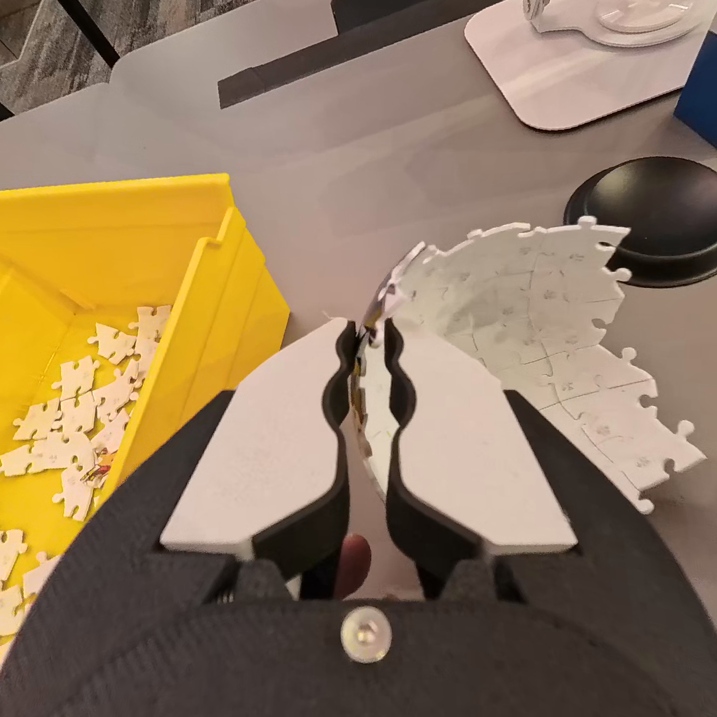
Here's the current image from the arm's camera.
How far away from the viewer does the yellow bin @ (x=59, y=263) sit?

0.270 metres

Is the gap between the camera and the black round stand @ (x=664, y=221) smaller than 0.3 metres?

Yes

